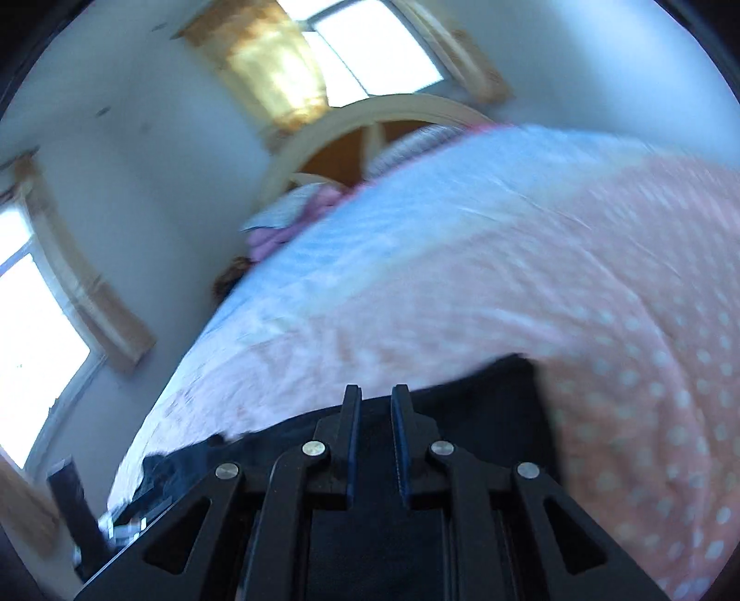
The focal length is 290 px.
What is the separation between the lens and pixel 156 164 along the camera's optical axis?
164.4 cm

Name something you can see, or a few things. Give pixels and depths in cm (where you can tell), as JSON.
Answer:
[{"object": "window", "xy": [370, 59]}, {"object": "curved headboard", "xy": [370, 125], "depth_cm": 146.2}, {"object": "pants", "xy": [486, 416], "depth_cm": 12.8}]

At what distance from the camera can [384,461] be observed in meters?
0.157

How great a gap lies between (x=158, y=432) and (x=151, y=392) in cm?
118.5

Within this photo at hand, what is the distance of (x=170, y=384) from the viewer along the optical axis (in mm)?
730

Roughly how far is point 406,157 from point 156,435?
61.32 inches

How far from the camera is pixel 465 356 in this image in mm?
213

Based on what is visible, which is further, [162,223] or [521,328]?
[162,223]

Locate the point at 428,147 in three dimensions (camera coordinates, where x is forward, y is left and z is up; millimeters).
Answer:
(1262, -299, 890)

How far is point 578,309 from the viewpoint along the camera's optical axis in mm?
170

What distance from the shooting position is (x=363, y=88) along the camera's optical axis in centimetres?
142.5

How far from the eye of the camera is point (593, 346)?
0.144 metres

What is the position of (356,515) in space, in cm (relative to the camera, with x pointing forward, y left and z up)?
(13.1, 0.8, -10.8)

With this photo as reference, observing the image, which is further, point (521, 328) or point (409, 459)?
point (521, 328)

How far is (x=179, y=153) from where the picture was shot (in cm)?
162.3

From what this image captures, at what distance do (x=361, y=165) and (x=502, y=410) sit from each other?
1.818 meters

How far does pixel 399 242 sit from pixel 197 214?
2172mm

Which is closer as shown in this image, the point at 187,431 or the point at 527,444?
the point at 527,444
